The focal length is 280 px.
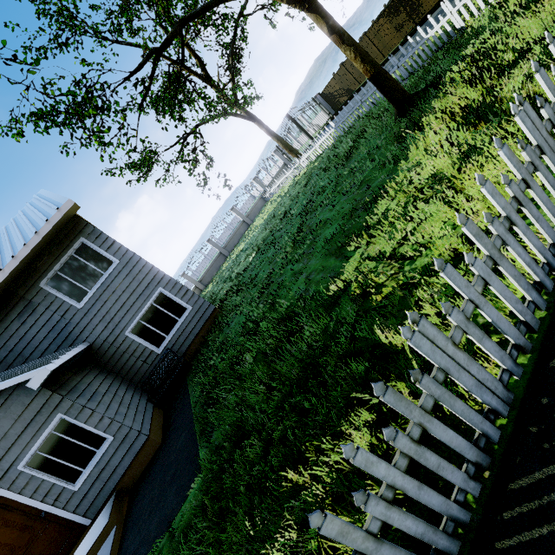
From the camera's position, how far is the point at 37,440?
642cm

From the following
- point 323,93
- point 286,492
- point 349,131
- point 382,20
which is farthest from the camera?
point 323,93

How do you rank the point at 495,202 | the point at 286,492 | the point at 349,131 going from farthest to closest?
the point at 349,131 > the point at 286,492 > the point at 495,202

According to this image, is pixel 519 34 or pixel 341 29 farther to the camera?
pixel 341 29

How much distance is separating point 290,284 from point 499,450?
16.5ft

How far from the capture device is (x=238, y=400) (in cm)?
505

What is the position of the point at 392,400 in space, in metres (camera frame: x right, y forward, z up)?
(0.66, 1.60, -0.71)

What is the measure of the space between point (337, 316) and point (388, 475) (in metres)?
2.78

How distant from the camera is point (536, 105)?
3.35 metres

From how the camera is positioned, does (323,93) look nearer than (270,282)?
No

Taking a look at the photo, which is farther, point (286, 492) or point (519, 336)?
point (286, 492)

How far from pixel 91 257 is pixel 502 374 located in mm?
11093

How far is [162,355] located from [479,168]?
10.3 meters

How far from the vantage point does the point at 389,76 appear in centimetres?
703

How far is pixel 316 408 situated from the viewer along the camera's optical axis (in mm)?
3291

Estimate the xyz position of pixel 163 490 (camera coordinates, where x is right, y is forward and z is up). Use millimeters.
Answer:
(-2279, 5547, -4255)

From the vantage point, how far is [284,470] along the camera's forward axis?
312 cm

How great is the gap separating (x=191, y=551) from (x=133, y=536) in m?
3.24

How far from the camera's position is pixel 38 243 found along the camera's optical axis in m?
8.55

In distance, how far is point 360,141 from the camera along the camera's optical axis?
9586mm

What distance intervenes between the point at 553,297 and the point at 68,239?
11.7 metres

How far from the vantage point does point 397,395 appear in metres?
1.62

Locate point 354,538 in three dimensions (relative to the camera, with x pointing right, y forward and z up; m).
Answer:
(0.41, 1.48, -1.39)
